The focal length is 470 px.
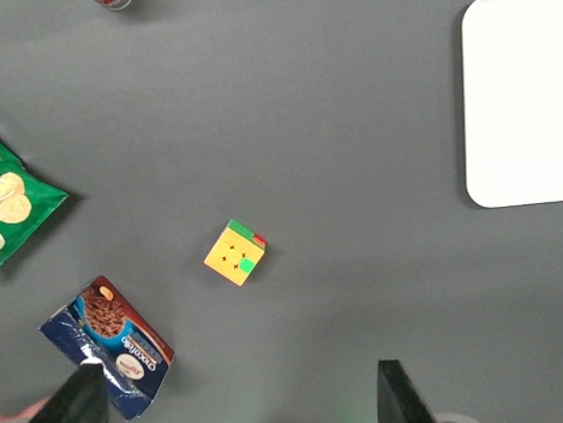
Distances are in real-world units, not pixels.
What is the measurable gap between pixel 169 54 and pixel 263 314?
308mm

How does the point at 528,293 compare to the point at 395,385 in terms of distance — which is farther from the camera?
the point at 528,293

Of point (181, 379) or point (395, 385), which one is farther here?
point (181, 379)

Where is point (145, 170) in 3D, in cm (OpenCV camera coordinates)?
(-14.7, -4.5, 50.3)

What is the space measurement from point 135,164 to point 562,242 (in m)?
0.490

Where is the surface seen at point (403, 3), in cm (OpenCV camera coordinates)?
(12.1, -20.7, 46.3)

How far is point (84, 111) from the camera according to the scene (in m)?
0.484

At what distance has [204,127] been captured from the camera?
0.490 metres

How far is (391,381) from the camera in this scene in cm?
13.0

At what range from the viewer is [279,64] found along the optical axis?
18.60 inches

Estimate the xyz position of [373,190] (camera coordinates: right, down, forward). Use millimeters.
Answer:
(101, -23, 512)

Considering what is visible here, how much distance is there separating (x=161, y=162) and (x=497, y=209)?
1.232 ft

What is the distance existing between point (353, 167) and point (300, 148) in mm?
61

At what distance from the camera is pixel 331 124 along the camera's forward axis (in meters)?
0.491

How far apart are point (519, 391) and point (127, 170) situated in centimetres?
54.4

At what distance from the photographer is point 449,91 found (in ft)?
1.603

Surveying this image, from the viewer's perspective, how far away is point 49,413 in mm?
117

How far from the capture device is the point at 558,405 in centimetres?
59.4

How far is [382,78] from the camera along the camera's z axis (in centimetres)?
48.0

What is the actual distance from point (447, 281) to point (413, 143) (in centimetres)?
16.7
